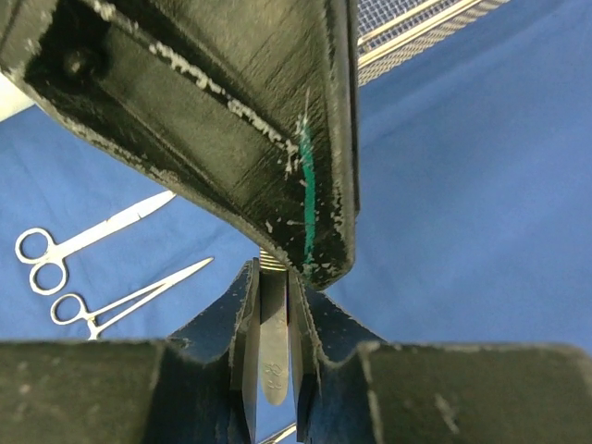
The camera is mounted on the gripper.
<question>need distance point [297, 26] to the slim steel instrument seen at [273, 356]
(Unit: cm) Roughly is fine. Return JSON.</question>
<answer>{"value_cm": 11}</answer>
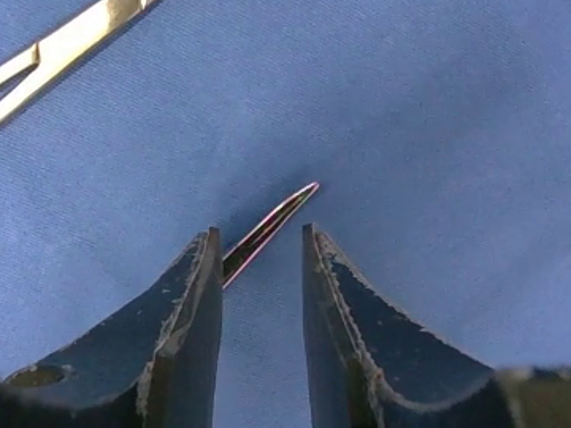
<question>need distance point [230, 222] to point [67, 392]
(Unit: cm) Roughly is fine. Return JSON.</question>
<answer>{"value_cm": 9}</answer>
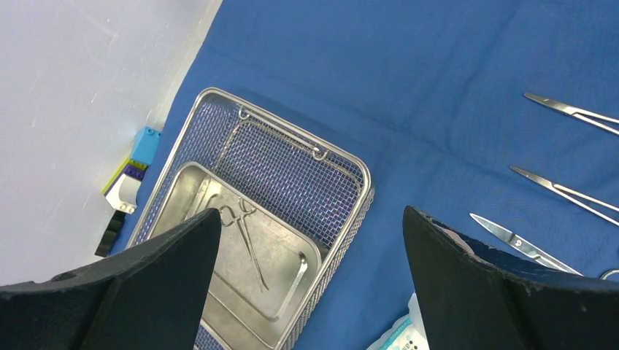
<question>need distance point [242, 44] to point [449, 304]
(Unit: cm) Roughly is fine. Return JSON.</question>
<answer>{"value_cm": 46}</answer>
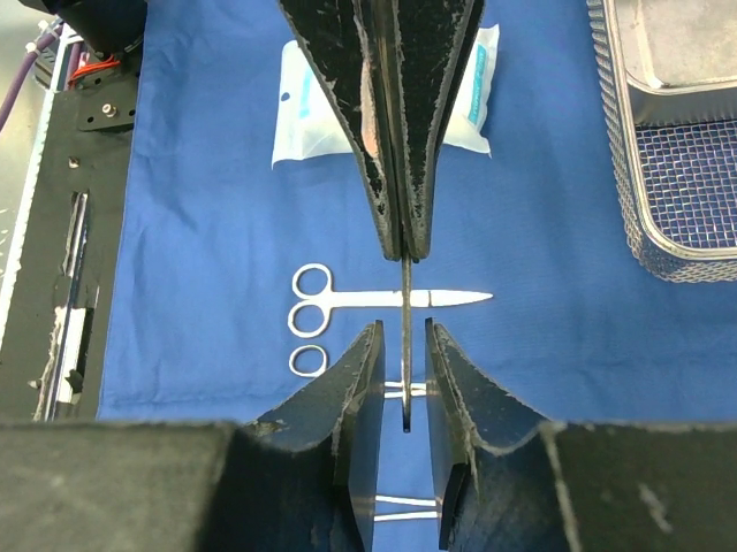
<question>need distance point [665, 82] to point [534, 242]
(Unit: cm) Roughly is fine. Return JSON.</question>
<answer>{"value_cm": 14}</answer>
